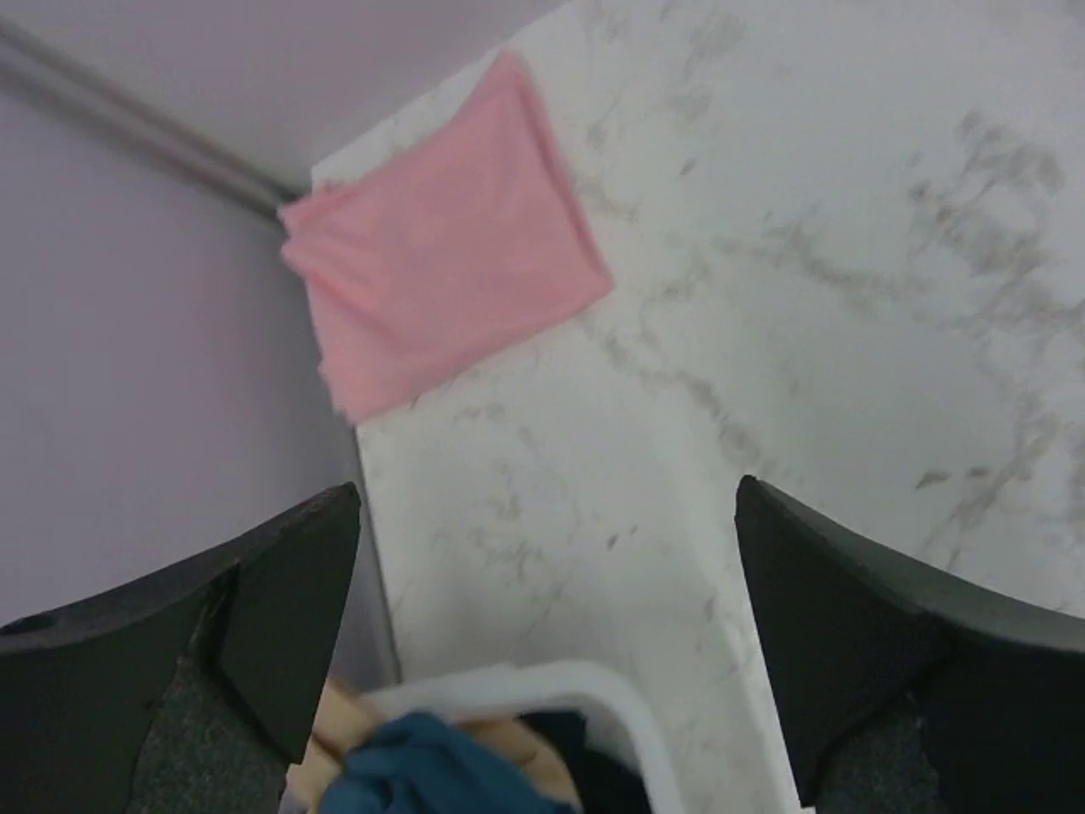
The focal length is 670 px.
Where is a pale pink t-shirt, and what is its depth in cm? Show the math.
Pixel: (450, 255)
Endpoints: (310, 304), (565, 170)
Size in pixels = √((565 - 310)² + (304 - 170)²) = 288 px
Real size ≈ 20.8 cm
Distance = focal length · real size / size in pixels = 670 · 20.8 / 288 = 48.4 cm
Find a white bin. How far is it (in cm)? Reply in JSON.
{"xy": [526, 684], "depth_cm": 29.5}
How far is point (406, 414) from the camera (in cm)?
47.8
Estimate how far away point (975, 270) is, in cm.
33.5
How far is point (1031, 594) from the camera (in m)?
0.30
